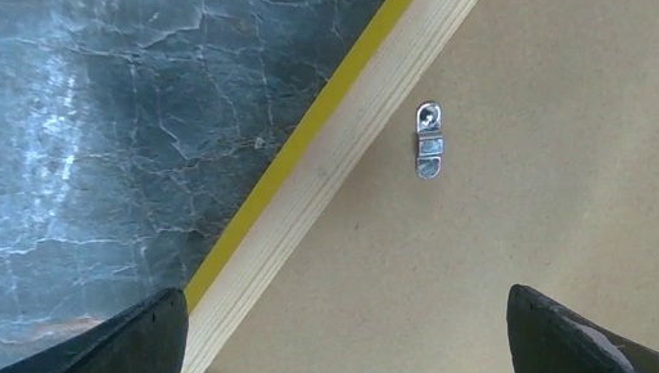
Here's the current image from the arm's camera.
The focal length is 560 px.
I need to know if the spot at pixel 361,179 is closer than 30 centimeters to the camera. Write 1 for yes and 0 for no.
1
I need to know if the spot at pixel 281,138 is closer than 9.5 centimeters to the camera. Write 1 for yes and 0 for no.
0
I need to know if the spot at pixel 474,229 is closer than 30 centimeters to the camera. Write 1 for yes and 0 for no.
1
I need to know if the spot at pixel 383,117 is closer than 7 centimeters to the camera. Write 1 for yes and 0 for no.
0
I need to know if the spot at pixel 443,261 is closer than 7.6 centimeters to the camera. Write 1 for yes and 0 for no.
0
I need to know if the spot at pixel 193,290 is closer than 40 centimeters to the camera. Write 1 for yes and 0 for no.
1
